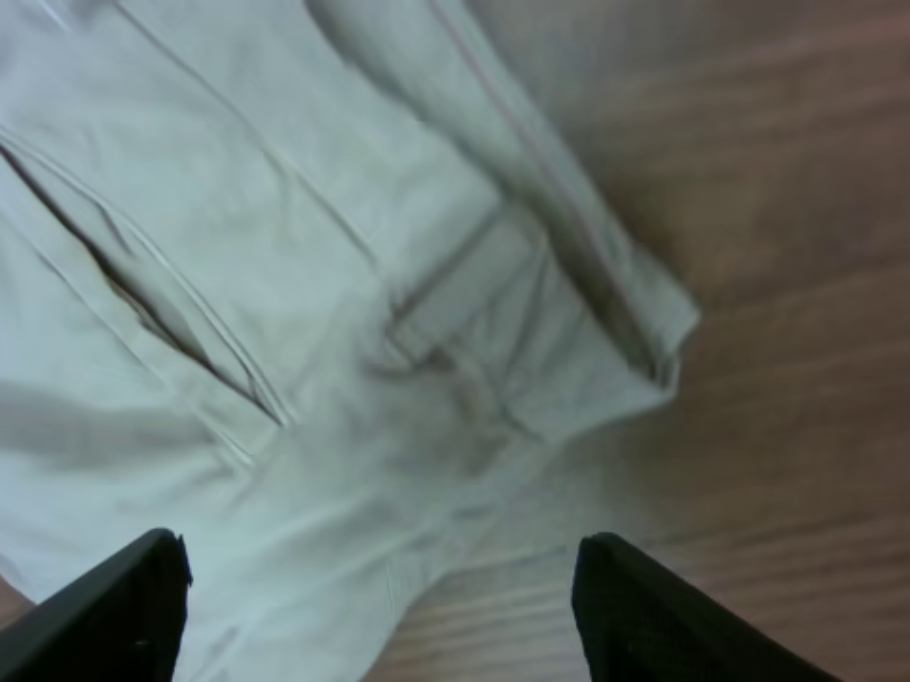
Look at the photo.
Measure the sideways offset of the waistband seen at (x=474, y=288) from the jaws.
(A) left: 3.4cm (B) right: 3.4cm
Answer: (B)
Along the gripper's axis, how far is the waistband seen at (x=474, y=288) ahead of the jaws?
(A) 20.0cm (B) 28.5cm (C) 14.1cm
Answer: (C)
